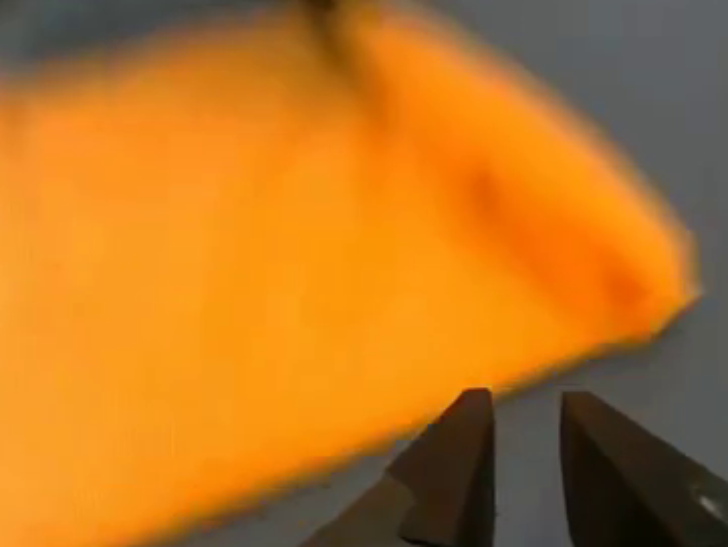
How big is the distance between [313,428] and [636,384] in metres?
0.086

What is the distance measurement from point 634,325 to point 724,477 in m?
0.046

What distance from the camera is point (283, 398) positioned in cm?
17.1

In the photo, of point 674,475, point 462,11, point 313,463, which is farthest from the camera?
point 462,11

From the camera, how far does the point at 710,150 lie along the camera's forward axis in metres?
0.199

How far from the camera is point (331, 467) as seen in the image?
0.163m

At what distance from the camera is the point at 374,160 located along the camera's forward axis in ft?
0.653

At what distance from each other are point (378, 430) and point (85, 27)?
0.532ft

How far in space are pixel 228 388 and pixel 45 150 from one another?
0.303 feet

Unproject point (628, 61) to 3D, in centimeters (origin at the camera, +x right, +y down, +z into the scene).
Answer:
(9.1, -7.3, 21.6)

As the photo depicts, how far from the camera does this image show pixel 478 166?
0.193m

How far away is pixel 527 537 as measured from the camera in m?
0.153

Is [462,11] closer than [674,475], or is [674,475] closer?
[674,475]

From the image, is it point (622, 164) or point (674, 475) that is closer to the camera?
point (674, 475)

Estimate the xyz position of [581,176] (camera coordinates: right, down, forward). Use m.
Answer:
(0.064, -0.029, 0.186)

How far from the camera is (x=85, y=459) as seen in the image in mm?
167

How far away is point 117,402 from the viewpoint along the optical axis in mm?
172

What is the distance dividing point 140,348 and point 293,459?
50mm

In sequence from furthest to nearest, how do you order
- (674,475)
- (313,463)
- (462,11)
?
(462,11) → (313,463) → (674,475)

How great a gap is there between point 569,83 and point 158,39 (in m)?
0.134

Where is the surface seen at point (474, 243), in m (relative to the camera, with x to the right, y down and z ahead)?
(0.032, -0.009, 0.187)

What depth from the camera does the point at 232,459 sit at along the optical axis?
0.165 metres

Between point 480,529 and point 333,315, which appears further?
point 333,315
